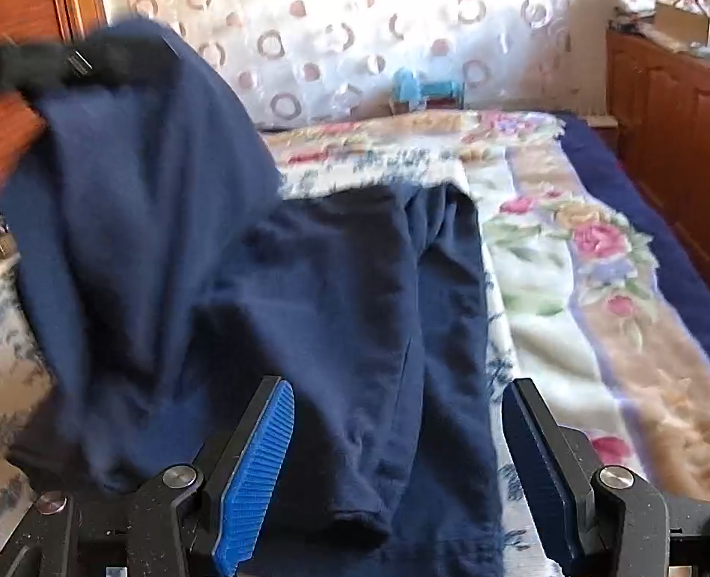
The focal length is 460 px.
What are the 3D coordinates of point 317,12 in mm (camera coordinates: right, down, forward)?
(-190, -1233, 1842)

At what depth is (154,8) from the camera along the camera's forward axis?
6.136 feet

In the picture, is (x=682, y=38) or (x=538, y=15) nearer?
(x=682, y=38)

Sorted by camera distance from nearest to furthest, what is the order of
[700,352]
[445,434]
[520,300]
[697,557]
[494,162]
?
[697,557] → [445,434] → [700,352] → [520,300] → [494,162]

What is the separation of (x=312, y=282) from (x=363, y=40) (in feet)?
6.410

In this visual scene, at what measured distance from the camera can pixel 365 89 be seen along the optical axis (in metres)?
2.032

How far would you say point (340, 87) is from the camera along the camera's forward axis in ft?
6.686

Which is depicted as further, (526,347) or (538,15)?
(538,15)

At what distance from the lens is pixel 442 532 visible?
169 mm

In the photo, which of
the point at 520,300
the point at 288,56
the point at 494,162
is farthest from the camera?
the point at 288,56

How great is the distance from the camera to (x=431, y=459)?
7.76 inches

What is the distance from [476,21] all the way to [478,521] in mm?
2089

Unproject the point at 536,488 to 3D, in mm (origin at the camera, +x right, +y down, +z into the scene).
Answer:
(35, 40, 83)

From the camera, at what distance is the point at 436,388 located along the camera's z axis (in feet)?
0.739

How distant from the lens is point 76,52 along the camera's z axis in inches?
4.93

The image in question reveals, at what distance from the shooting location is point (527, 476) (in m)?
0.089

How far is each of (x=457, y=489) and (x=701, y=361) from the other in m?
0.526

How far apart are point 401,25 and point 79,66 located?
205.4 centimetres

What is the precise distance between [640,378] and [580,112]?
1818 mm

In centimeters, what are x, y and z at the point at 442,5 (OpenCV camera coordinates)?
(35.9, -123.9, 176.0)

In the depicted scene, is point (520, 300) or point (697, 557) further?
point (520, 300)

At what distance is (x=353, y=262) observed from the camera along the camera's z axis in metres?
0.303

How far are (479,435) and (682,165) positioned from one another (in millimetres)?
1591
